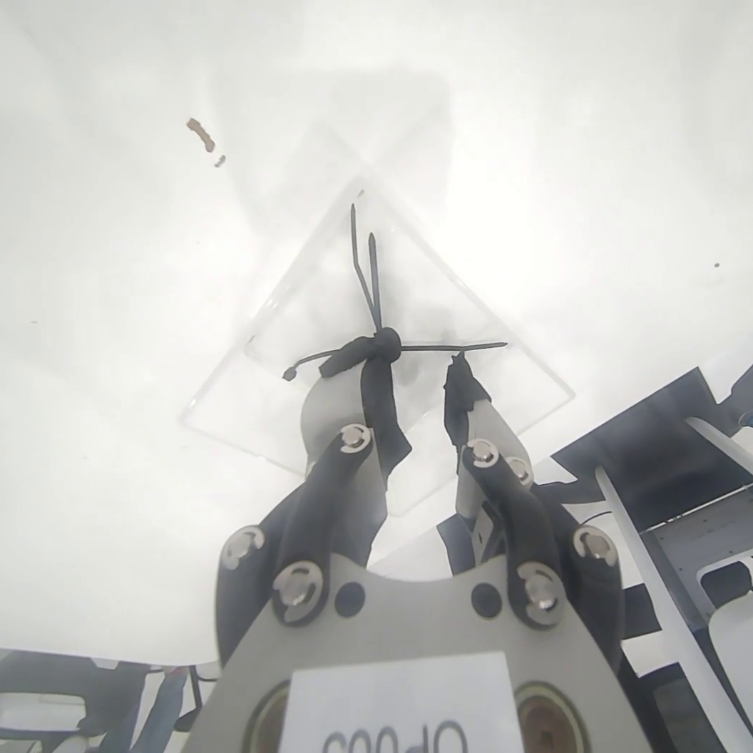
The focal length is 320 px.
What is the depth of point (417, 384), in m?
0.152
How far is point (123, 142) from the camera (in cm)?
9.3
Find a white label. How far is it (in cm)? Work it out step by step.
Pixel: (445, 704)
Edges: (288, 702), (513, 702)
Size in pixels = 513 - 288 = 225 px
Physical size ~ 3.3 cm
Depth = focal length * physical size / size in pixels = 320 * 3.3 / 225 = 4.7 cm
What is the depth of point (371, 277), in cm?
12.1
